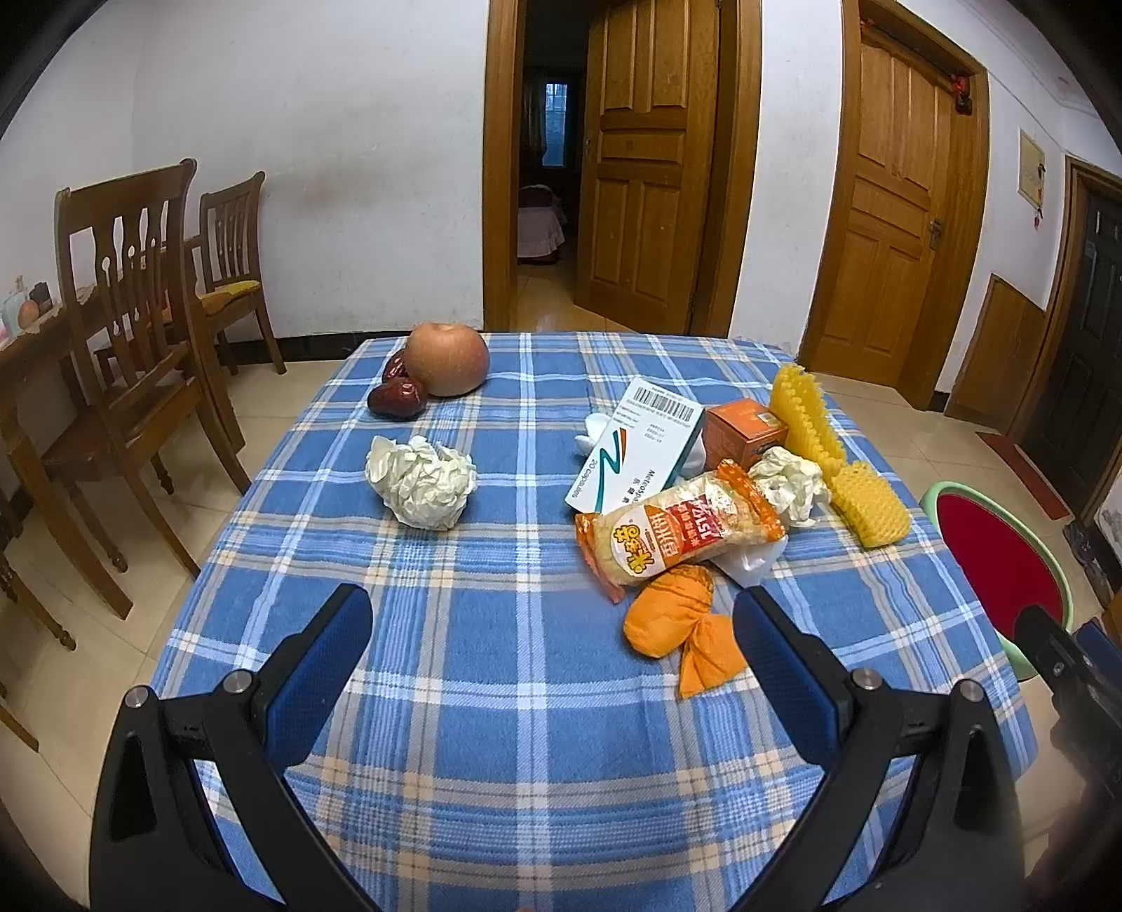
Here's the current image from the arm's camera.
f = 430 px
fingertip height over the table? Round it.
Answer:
The tips are 0.08 m up.
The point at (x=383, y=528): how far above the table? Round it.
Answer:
Its height is 0.00 m.
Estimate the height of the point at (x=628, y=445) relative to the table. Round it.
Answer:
It's 0.04 m up.
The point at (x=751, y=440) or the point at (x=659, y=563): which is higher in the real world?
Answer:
It's the point at (x=751, y=440).
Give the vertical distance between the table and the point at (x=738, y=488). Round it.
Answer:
It's 0.05 m up.
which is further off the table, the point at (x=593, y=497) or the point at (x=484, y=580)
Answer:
It's the point at (x=593, y=497).
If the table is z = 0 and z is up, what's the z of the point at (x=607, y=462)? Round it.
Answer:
Its height is 0.04 m.
